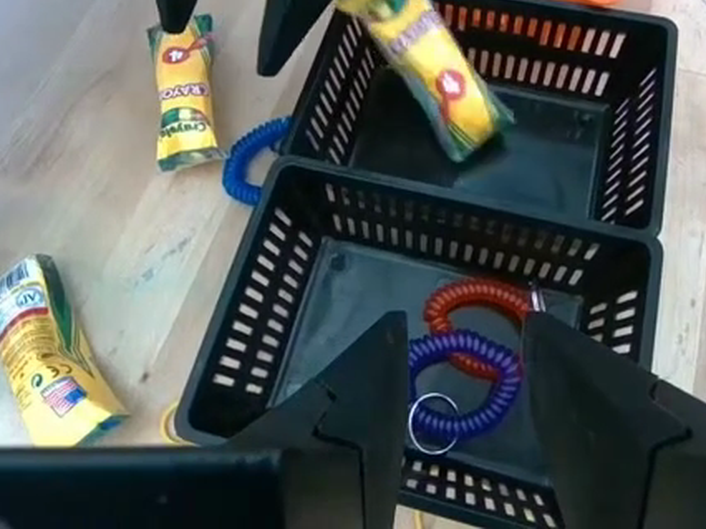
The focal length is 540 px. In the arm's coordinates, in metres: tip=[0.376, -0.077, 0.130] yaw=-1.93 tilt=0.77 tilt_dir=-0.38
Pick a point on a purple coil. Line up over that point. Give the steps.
Purple coil: pixel (438, 427)
Where the gripper would land: (431, 405)
Gap right in the image: about 0.002 m
Gap up in the image: about -0.009 m
Image right, in the arm's axes = (cos(yaw), sin(yaw)) = (cos(-1.93), sin(-1.93)) = (-0.352, -0.936)
Image up, in the arm's axes = (-sin(yaw), cos(yaw)) = (0.936, -0.352)
Move = gap right * image right + gap up * image up = 0.002 * (-0.352, -0.936) + (-0.009) * (0.936, -0.352) = (-0.009, 0.001) m
Target = tip + move = (0.376, -0.077) + (-0.009, 0.001) = (0.367, -0.076) m
Distance to move = sqrt((-0.009)^2 + 0.001^2) = 0.009 m
Lined up already (within 0.02 m)? 0.009 < 0.02, so yes
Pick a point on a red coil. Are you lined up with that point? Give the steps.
Red coil: pixel (471, 291)
Where the gripper would land: (431, 405)
Gap right in the image: about 0.018 m
Gap up in the image: about 0.048 m
Image right, in the arm's axes = (cos(yaw), sin(yaw)) = (cos(-1.93), sin(-1.93)) = (-0.352, -0.936)
Image up, in the arm's axes = (-sin(yaw), cos(yaw)) = (0.936, -0.352)
Move = gap right * image right + gap up * image up = 0.018 * (-0.352, -0.936) + 0.048 * (0.936, -0.352) = (0.039, -0.034) m
Target = tip + move = (0.376, -0.077) + (0.039, -0.034) = (0.415, -0.111) m
Distance to move = sqrt(0.039^2 + (-0.034)^2) = 0.052 m
Lined up (within 0.02 m)? 0.052 >= 0.02, so no
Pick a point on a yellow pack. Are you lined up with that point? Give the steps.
Yellow pack: pixel (70, 407)
Where the gripper would land: (431, 405)
Gap right in the image: about -0.145 m
Gap up in the image: about -0.002 m
Image right, in the arm's axes = (cos(yaw), sin(yaw)) = (cos(-1.93), sin(-1.93)) = (-0.352, -0.936)
Image up, in the arm's axes = (-sin(yaw), cos(yaw)) = (0.936, -0.352)
Move = gap right * image right + gap up * image up = -0.145 * (-0.352, -0.936) + (-0.002) * (0.936, -0.352) = (0.049, 0.136) m
Target = tip + move = (0.376, -0.077) + (0.049, 0.136) = (0.425, 0.059) m
Distance to move = sqrt(0.049^2 + 0.136^2) = 0.145 m
Lined up (within 0.02 m)? 0.145 >= 0.02, so no
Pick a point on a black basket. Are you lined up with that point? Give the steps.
Black basket: pixel (575, 62)
Where the gripper would land: (431, 405)
Gap right in the image: about 0.073 m
Gap up in the image: about 0.161 m
Image right, in the arm's axes = (cos(yaw), sin(yaw)) = (cos(-1.93), sin(-1.93)) = (-0.352, -0.936)
Image up, in the arm's axes = (-sin(yaw), cos(yaw)) = (0.936, -0.352)
Move = gap right * image right + gap up * image up = 0.073 * (-0.352, -0.936) + 0.161 * (0.936, -0.352) = (0.125, -0.125) m
Target = tip + move = (0.376, -0.077) + (0.125, -0.125) = (0.501, -0.202) m
Distance to move = sqrt(0.125^2 + (-0.125)^2) = 0.177 m
Lined up (within 0.02 m)? 0.177 >= 0.02, so no
